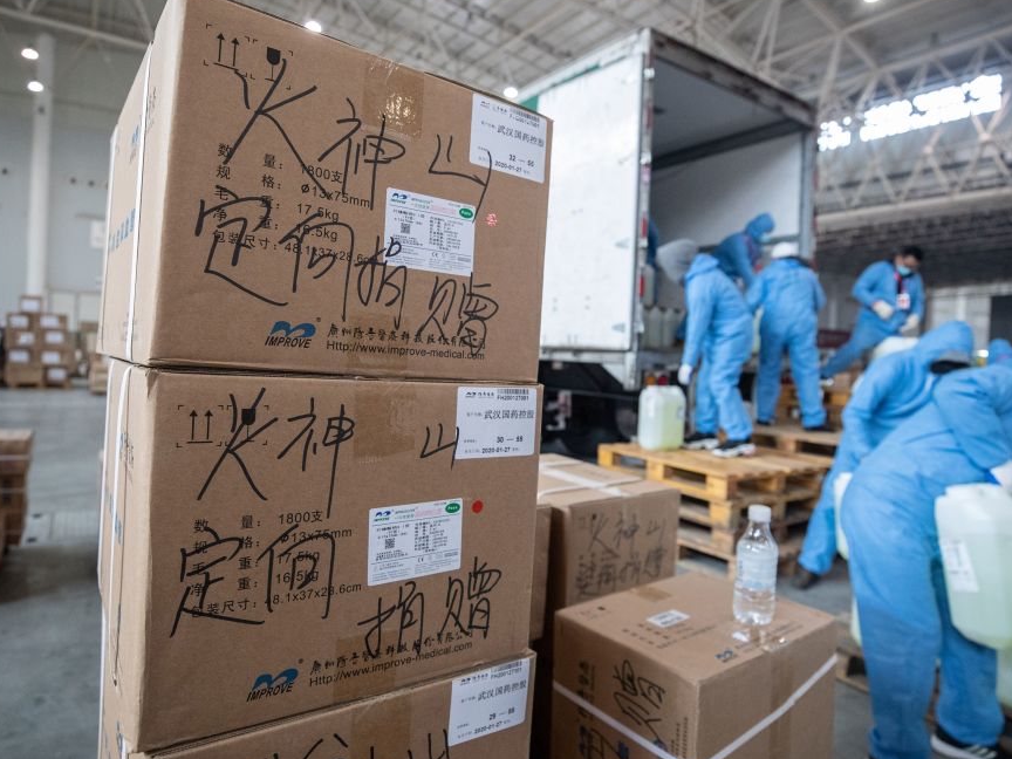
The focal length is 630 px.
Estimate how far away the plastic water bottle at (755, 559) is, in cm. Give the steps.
Edges: (760, 504), (753, 628)
Physical size ≈ 31.7 cm
Size in pixels = √((760 - 753)² + (628 - 504)²) = 124 px
Depth = focal length · physical size / size in pixels = 630 · 31.7 / 124 = 161.1 cm
